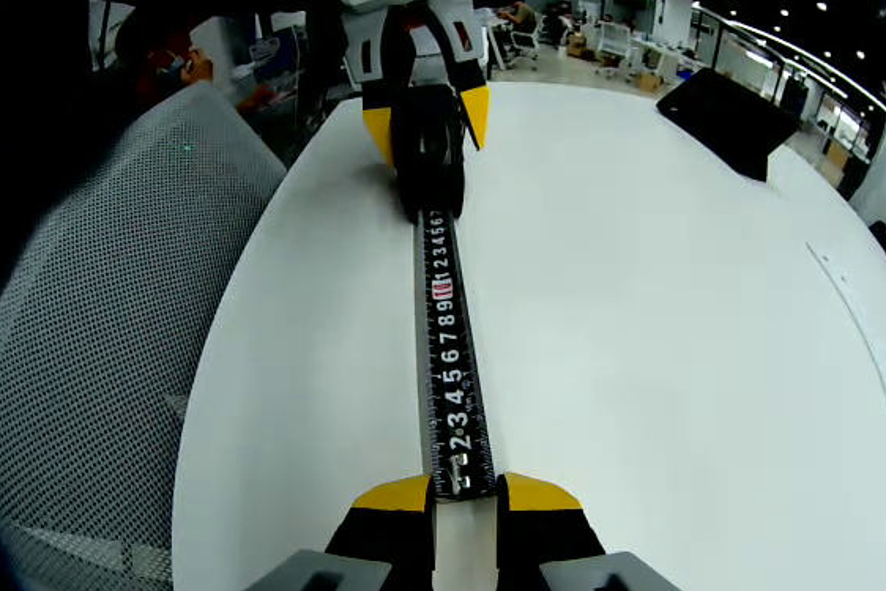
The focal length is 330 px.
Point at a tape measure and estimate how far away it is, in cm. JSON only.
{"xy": [457, 431], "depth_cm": 12.8}
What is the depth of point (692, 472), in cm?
12.1
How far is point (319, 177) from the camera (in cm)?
28.8
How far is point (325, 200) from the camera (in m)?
0.259
